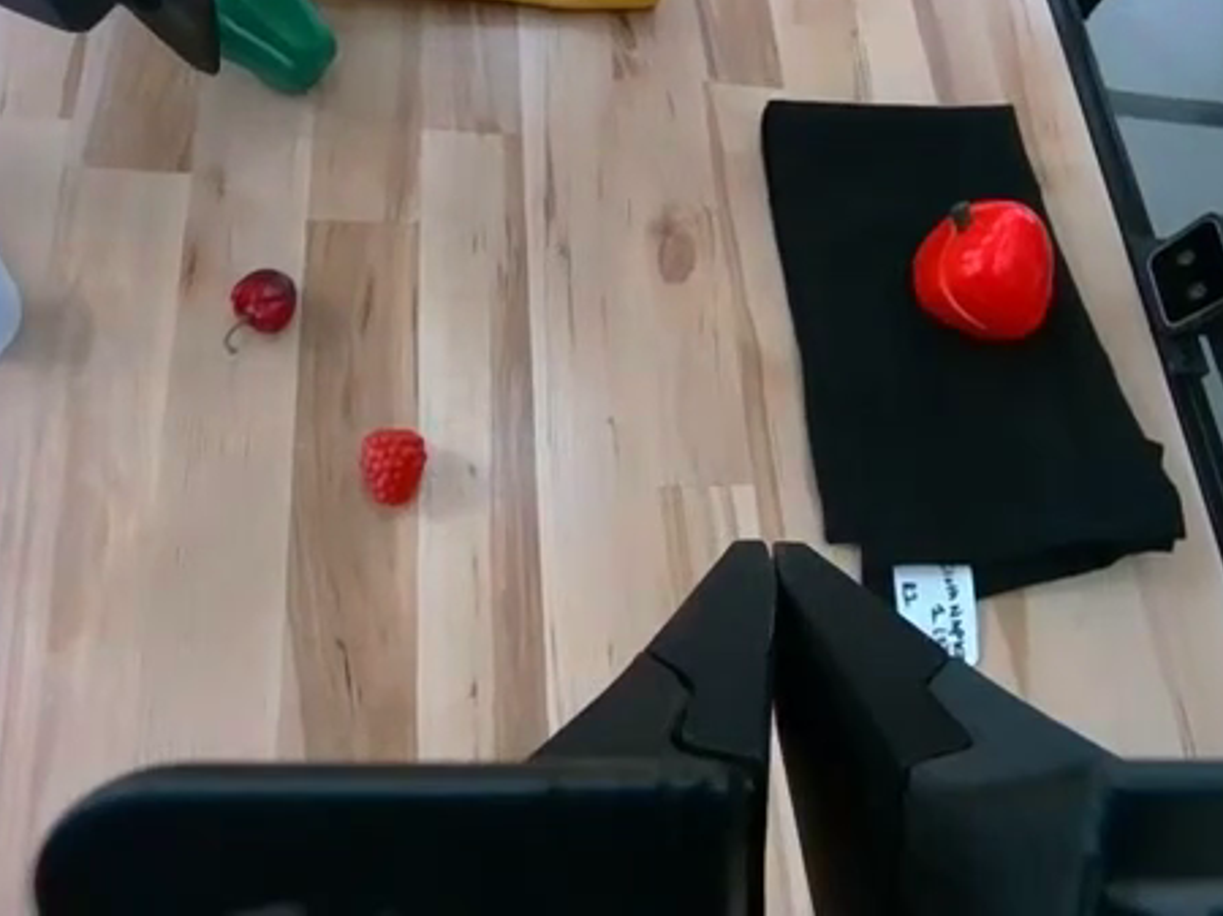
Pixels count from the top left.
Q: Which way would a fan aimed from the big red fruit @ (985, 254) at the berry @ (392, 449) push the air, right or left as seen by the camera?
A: Left
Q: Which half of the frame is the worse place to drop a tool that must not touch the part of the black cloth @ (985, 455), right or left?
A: Right
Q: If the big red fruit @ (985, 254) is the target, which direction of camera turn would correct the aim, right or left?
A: Right
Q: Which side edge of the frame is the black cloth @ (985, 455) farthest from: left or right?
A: Left
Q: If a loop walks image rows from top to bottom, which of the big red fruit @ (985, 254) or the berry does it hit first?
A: The big red fruit
